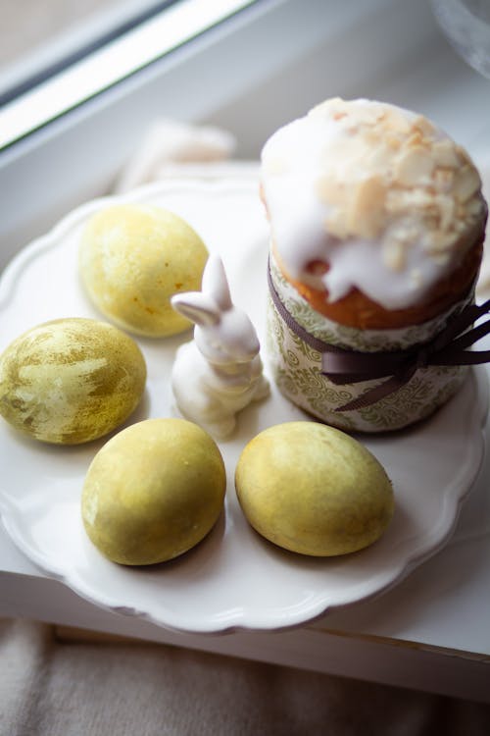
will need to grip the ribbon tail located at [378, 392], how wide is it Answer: 5 millimeters
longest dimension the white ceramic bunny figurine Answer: 70 millimeters
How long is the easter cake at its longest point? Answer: 115 millimeters
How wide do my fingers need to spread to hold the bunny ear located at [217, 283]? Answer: 9 millimeters
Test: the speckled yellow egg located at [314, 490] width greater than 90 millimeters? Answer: no
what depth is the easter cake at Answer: 402 millimeters
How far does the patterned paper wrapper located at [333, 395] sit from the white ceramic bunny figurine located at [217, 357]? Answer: 49 millimeters
